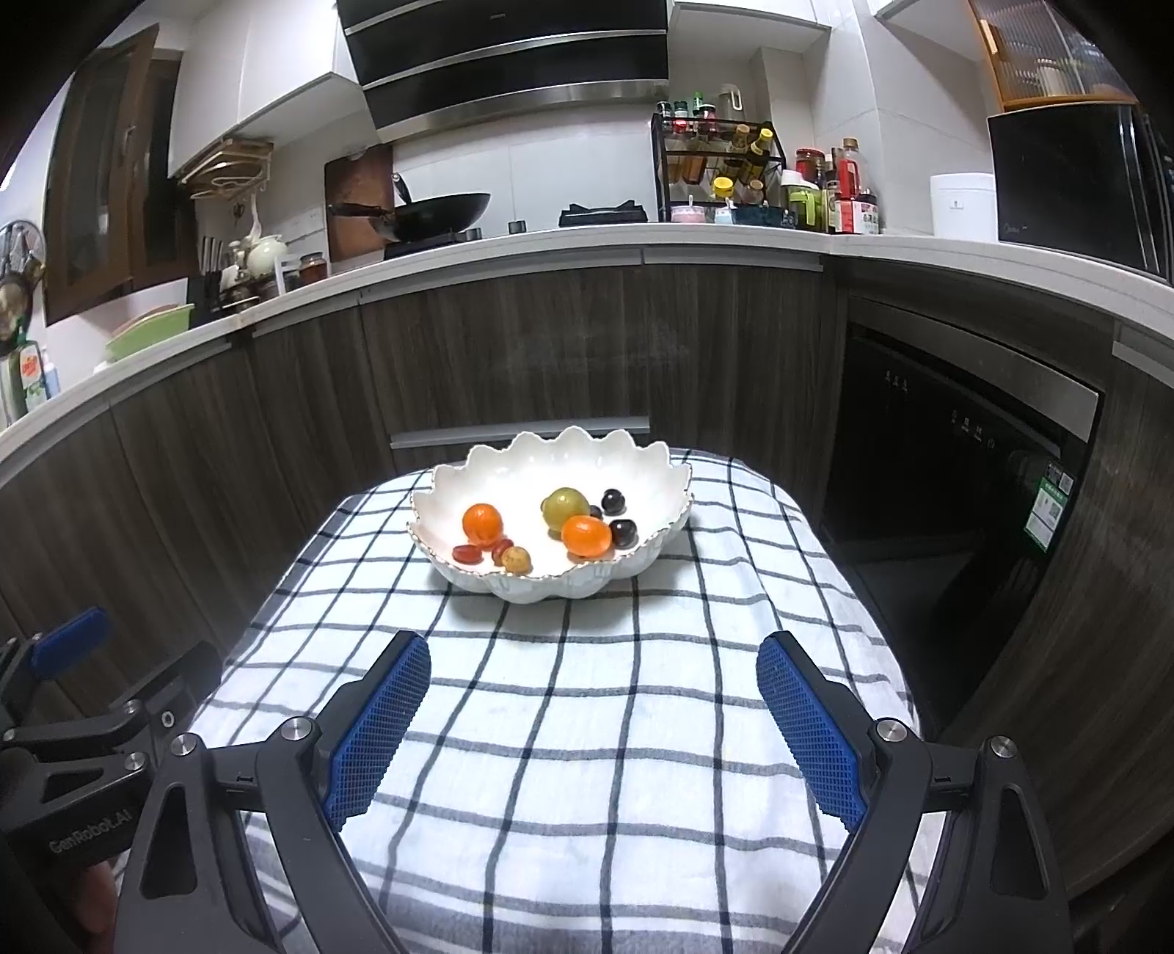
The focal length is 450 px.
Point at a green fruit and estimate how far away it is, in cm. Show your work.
Position in the image: (564, 505)
Opposite edges: (544, 519), (583, 494)
Apparent span = sqrt((583 - 544)**2 + (519 - 494)**2) = 46 px
True span ~ 4.5 cm
Depth = focal length * true span / apparent span = 450 * 4.5 / 46 = 44.0 cm
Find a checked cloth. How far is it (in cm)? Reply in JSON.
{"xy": [593, 780], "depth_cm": 24.1}
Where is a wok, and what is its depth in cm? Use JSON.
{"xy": [446, 213], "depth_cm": 87.3}
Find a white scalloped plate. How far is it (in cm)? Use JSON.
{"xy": [515, 478], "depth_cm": 54.1}
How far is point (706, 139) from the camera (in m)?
0.850
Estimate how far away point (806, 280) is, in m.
0.723
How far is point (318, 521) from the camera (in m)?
1.077
